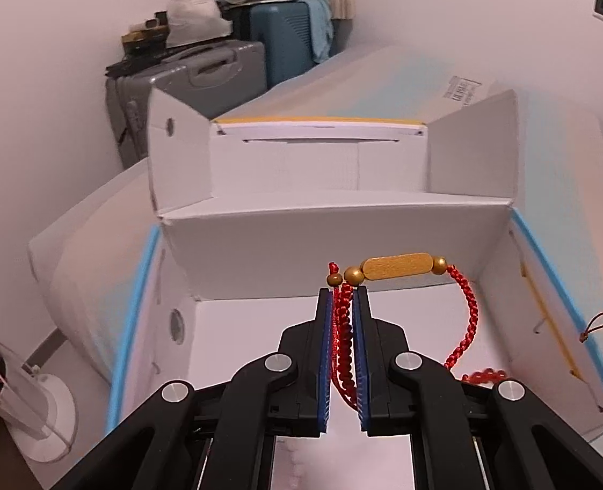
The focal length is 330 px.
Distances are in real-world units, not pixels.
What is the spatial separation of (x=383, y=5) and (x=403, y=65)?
329mm

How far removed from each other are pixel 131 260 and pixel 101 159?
0.655 metres

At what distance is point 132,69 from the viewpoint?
2.196 ft

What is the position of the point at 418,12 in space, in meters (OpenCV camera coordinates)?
(0.429, -0.897, 0.983)

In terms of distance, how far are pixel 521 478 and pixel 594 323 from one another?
1.374ft

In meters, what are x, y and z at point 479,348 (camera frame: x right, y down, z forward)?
(0.181, 0.111, 0.296)

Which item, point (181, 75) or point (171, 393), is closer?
point (171, 393)

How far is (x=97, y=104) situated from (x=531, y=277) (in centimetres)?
104.7

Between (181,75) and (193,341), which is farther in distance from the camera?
(181,75)

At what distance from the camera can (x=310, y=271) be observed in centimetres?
32.7

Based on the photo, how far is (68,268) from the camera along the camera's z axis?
390mm

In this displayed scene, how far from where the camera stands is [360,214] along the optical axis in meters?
0.278

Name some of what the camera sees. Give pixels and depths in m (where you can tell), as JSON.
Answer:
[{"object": "red cord bracelet", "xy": [474, 309]}, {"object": "open white box", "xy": [247, 239], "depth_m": 0.290}, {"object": "blue-edged wall", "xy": [570, 305], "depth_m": 0.194}]

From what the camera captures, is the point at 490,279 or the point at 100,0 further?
the point at 100,0

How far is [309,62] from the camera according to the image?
1.074m

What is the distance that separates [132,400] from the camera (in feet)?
0.590

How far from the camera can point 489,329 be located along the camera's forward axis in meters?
0.309

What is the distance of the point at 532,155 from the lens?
0.623 metres
